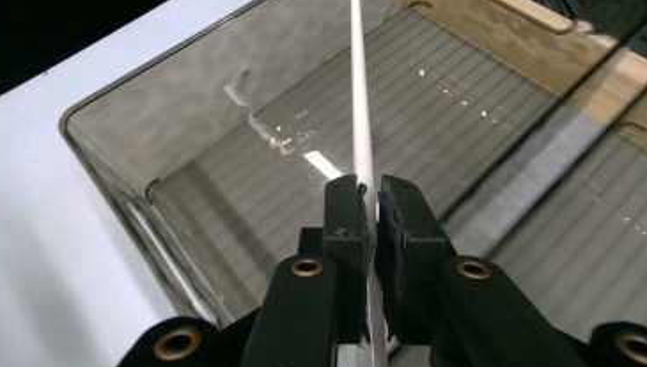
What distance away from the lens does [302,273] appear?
7.0 cm

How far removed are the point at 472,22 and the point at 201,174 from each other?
22.0cm

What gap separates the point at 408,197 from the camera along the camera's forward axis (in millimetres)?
92

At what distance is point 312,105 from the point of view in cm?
26.3

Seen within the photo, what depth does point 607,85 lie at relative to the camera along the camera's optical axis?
22.8 cm

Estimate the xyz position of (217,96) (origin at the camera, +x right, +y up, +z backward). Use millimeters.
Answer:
(-65, 53, -234)

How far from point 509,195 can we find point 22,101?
35.2 centimetres

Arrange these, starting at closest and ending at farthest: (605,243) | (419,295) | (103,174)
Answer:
(419,295) < (103,174) < (605,243)

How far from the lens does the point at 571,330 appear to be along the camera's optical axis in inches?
7.27

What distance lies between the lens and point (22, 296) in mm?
221

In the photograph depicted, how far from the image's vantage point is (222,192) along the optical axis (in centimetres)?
24.0

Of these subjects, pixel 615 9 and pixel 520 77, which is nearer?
pixel 615 9

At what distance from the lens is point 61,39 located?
0.323m

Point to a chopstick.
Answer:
(360,98)

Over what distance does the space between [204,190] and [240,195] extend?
2.4 centimetres

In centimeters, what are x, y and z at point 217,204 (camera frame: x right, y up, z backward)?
(-6.5, -1.3, -23.7)

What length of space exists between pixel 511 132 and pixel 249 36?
17.1 centimetres

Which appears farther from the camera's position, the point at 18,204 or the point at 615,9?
the point at 18,204
